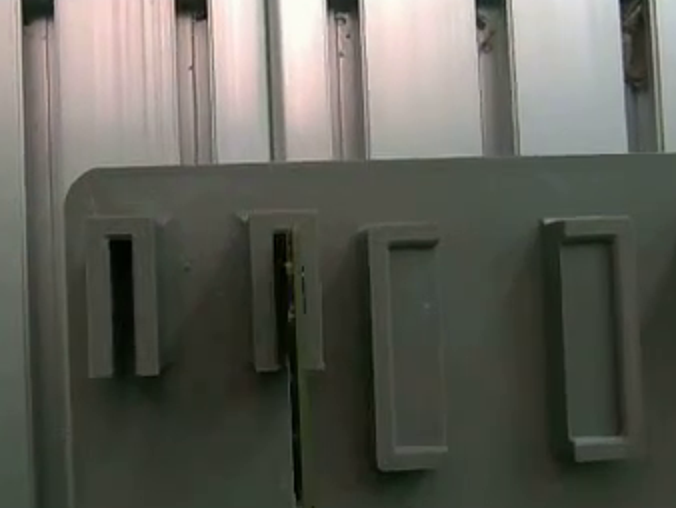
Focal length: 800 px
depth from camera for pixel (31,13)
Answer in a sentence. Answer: Pixel (31,13) sits 20.3 centimetres from the camera.
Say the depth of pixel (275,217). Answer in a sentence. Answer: The estimated depth of pixel (275,217) from the camera is 18.5 centimetres.
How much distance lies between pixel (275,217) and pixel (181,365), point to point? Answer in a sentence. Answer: Taking depth into account, pixel (275,217) and pixel (181,365) are 4.4 centimetres apart.
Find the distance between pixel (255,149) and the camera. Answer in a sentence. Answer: The distance from the camera to pixel (255,149) is 20.5 centimetres.
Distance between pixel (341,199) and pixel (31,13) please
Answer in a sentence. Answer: Going straight from pixel (341,199) to pixel (31,13) covers 9.6 centimetres.
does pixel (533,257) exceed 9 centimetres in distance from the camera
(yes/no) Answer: yes
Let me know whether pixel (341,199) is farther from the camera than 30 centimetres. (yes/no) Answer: no
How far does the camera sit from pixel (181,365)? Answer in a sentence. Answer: From the lens, pixel (181,365) is about 19.2 centimetres away.
